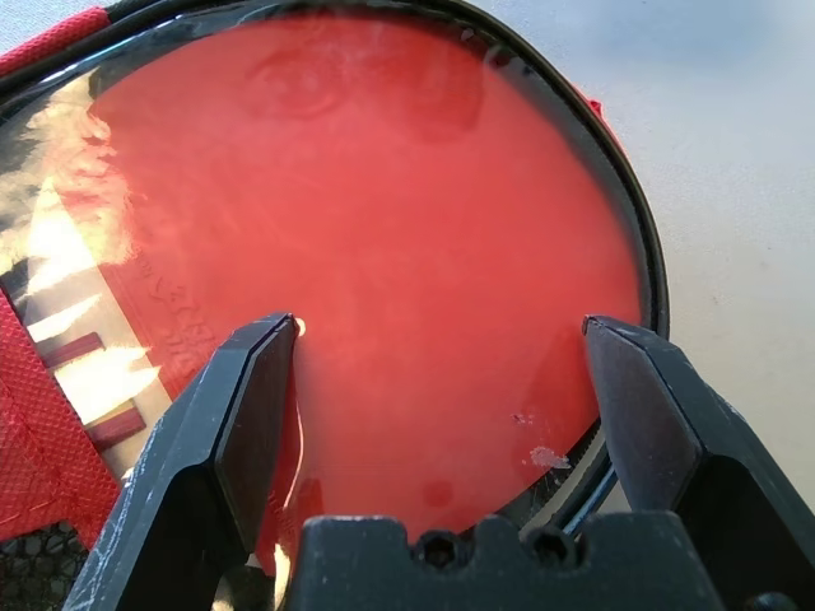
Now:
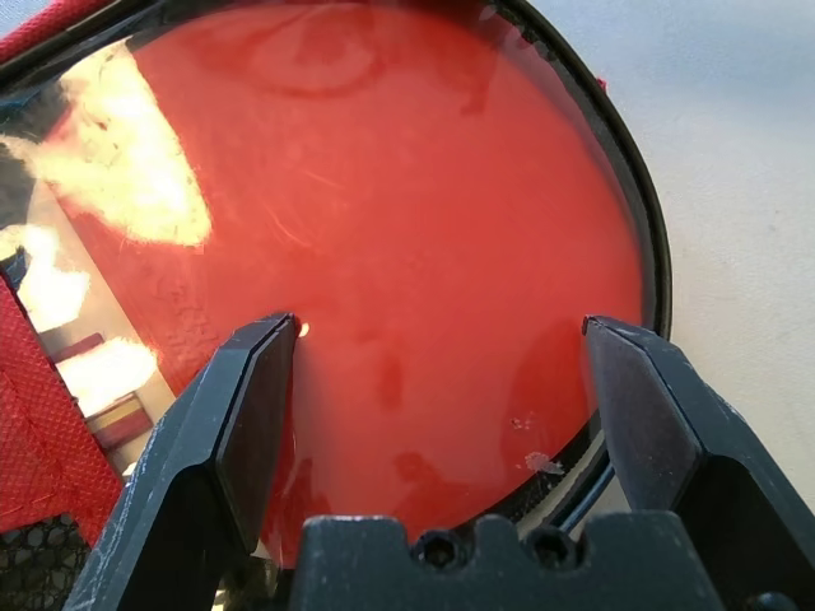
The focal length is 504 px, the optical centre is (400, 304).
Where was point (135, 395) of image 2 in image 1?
[131, 400]
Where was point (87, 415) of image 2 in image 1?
[85, 421]
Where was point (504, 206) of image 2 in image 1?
[502, 222]
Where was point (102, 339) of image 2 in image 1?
[100, 342]
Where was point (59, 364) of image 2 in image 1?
[55, 369]
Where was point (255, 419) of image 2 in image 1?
on the gripper
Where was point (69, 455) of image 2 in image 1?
[63, 459]
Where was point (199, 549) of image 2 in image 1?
on the gripper
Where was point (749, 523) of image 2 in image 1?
on the gripper
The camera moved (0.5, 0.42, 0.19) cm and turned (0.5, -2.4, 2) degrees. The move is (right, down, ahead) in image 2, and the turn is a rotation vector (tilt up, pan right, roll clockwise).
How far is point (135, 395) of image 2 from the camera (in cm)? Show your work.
In image 1: (131, 400)
Lens distortion: small
With the camera's turn undone = (131, 400) rotated by (-0.5, 2.4, -2) degrees = (161, 411)
Disparity in x = 161 - 135 = 26 px
Pixels from centre = 161 - 400 = -239 px
Depth = (focal length · move right - pixels from centre · move ahead) / disparity = (504 · 0.5 - (-239) · 0.19) / 26 = (252 - (-45.41)) / 26 = 297.41 / 26 = 11.4 cm
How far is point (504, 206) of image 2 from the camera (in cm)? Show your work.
In image 1: (502, 222)
Lens distortion: small
With the camera's turn undone = (502, 222) rotated by (-0.5, 2.4, -2) degrees = (521, 222)
Disparity in x = 521 - 504 = 17 px
Pixels from centre = 521 - 400 = 121 px
Depth = (focal length · move right - pixels from centre · move ahead) / disparity = (504 · 0.5 - 121 · 0.19) / 17 = (252 - 22.99) / 17 = 229.01 / 17 = 13.5 cm
